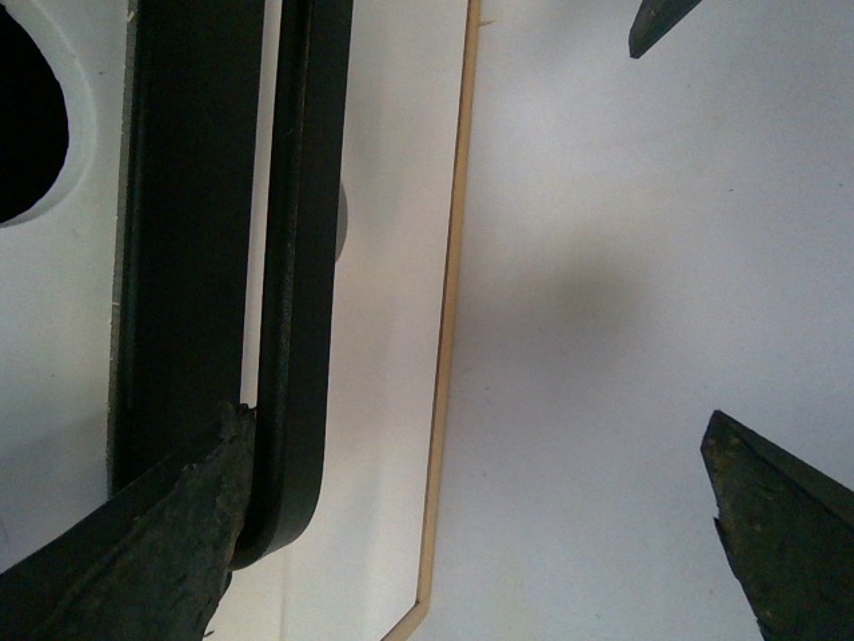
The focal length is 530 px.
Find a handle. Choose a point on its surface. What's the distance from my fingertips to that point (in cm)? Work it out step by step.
Where the fingertips would meet: pixel (480, 424), depth ≈ 10.2 cm
Handle: pixel (306, 266), depth ≈ 9.1 cm
Forward = object depth − fingertip depth = 9.1 − 10.2 = -1.1 cm
Right of the fingertips ≈ -3.1 cm
Down from the fingertips ≈ -2.9 cm
Straight-line distance = √(forward² + right² + down²) = √((-1.1)² + (-3.1)² + (-2.9)²) = 4.4 cm
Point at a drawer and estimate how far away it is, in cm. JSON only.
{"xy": [68, 347], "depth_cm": 8.8}
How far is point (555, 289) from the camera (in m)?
0.23
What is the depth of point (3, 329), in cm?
8.0
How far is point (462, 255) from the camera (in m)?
0.25
